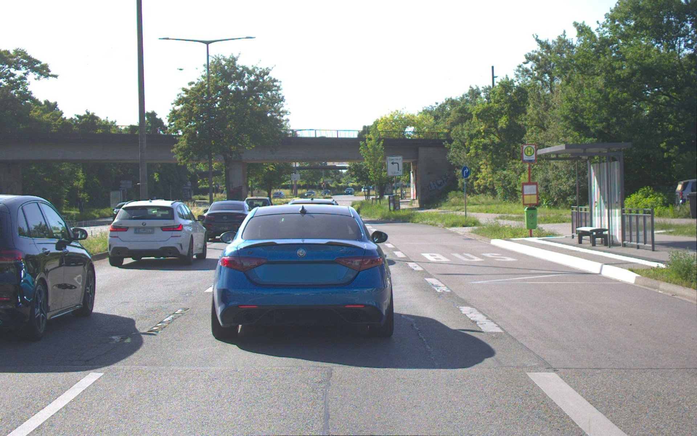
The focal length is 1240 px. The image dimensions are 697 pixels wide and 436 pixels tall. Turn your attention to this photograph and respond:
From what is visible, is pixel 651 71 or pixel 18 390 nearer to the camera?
pixel 18 390

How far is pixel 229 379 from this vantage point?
1048cm

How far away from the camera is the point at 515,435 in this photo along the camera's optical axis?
8.14 meters

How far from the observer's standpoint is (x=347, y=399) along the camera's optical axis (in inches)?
371

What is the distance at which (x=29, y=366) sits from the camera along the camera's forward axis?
11.2 meters

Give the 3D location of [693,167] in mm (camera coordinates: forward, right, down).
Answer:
(57408, 16010, -2098)

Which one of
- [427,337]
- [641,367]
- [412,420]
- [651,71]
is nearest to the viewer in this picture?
[412,420]

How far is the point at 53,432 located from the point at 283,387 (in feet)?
7.75

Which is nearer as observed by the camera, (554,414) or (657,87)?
(554,414)

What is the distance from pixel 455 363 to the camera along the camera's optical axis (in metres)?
11.6

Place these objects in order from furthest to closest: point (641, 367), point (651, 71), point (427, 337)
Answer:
point (651, 71) → point (427, 337) → point (641, 367)

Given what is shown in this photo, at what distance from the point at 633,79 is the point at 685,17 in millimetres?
3844

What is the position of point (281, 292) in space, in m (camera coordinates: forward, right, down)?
(11.79, -0.61, 0.74)

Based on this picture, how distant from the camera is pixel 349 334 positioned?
1199cm

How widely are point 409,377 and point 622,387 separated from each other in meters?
1.79

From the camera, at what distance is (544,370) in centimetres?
1097

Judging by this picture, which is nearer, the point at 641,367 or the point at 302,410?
the point at 302,410

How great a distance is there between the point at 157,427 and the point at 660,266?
16.8 metres

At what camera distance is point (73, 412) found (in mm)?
8818

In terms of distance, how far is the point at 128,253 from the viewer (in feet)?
86.3

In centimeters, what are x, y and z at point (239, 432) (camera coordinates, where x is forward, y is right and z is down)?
(823, -70, 143)

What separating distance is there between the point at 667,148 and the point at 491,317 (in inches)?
1998

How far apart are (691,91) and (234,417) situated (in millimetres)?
55940
